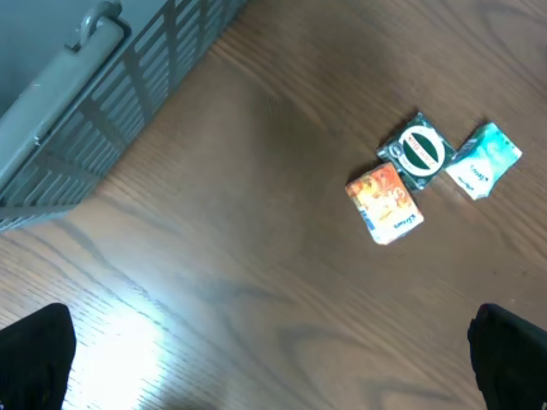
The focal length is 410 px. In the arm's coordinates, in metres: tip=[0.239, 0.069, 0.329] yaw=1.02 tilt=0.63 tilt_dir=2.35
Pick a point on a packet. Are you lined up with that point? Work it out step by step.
Packet: pixel (418, 150)
Spot straight below the gripper: (211, 263)
Error right in the picture ≈ 0.219 m
Error up in the picture ≈ 0.124 m
Picture right, in the arm's axes = (cos(yaw), sin(yaw)) = (cos(1.02), sin(1.02)) = (0.523, 0.852)
Picture up, in the arm's axes = (-sin(yaw), cos(yaw)) = (-0.852, 0.523)
Move = error right * picture right + error up * picture up = 0.219 * (0.523, 0.852) + 0.124 * (-0.852, 0.523) = (0.009, 0.251) m
Goal = tip + move = (0.239, 0.069) + (0.009, 0.251) = (0.248, 0.320) m
Length of the move = sqrt(0.009^2 + 0.251^2) = 0.251 m
Lined up (within 0.02 m)? 0.251 >= 0.02, so no
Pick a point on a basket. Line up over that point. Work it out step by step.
Basket: pixel (22, 159)
Spot straight below the gripper: (211, 263)
Error right in the picture ≈ -0.092 m
Error up in the picture ≈ 0.054 m
Picture right, in the arm's axes = (cos(yaw), sin(yaw)) = (cos(1.02), sin(1.02)) = (0.523, 0.852)
Picture up, in the arm's axes = (-sin(yaw), cos(yaw)) = (-0.852, 0.523)
Move = error right * picture right + error up * picture up = -0.092 * (0.523, 0.852) + 0.054 * (-0.852, 0.523) = (-0.094, -0.050) m
Goal = tip + move = (0.239, 0.069) + (-0.094, -0.050) = (0.145, 0.019) m
Length of the move = sqrt((-0.094)^2 + (-0.050)^2) = 0.106 m
Already lined up (within 0.02 m)? 0.106 >= 0.02, so no
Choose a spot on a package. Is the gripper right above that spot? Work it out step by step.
Package: pixel (379, 193)
Spot straight below the gripper: (211, 263)
Error right in the picture ≈ 0.170 m
Error up in the picture ≈ 0.074 m
Picture right, in the arm's axes = (cos(yaw), sin(yaw)) = (cos(1.02), sin(1.02)) = (0.523, 0.852)
Picture up, in the arm's axes = (-sin(yaw), cos(yaw)) = (-0.852, 0.523)
Move = error right * picture right + error up * picture up = 0.170 * (0.523, 0.852) + 0.074 * (-0.852, 0.523) = (0.026, 0.184) m
Goal = tip + move = (0.239, 0.069) + (0.026, 0.184) = (0.265, 0.253) m
Length of the move = sqrt(0.026^2 + 0.184^2) = 0.186 m
Lined up (within 0.02 m)? 0.186 >= 0.02, so no
